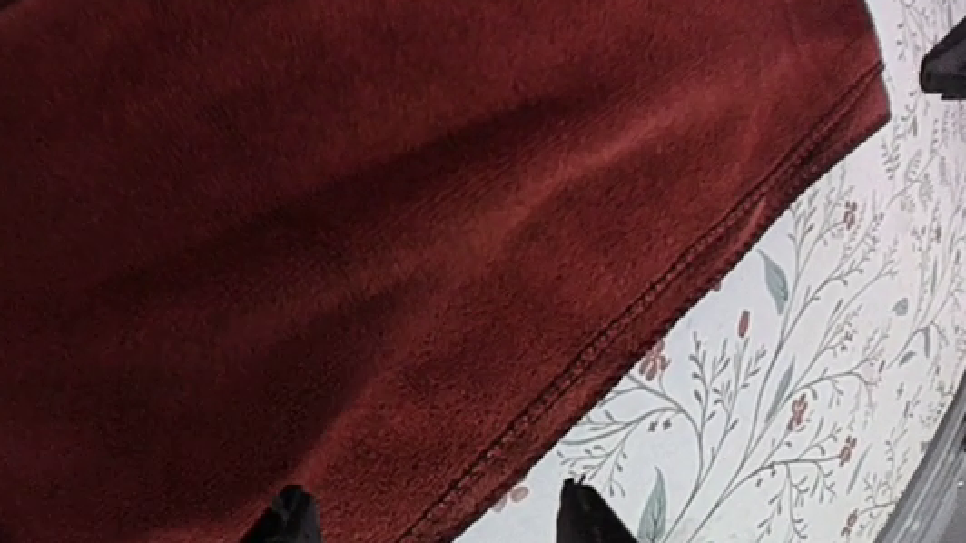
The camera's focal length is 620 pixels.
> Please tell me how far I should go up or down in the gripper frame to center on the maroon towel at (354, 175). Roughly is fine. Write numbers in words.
up four centimetres
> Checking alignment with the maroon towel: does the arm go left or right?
left
